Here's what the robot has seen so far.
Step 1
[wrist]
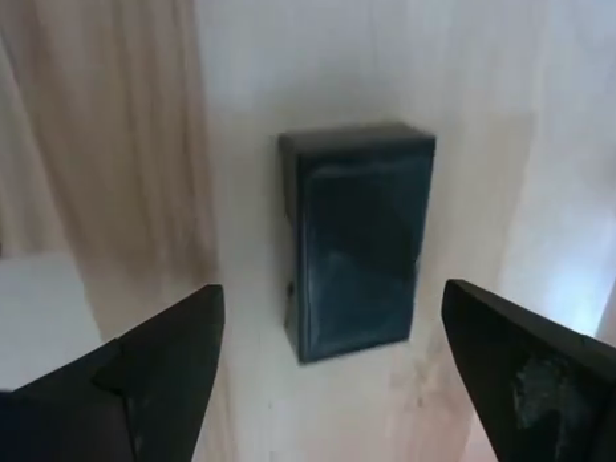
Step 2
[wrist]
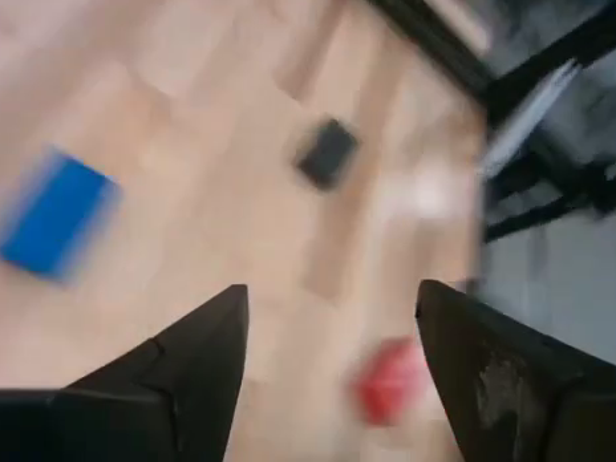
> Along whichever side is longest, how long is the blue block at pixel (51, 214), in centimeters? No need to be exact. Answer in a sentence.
At its longest, the blue block at pixel (51, 214) measures roughly 6 cm.
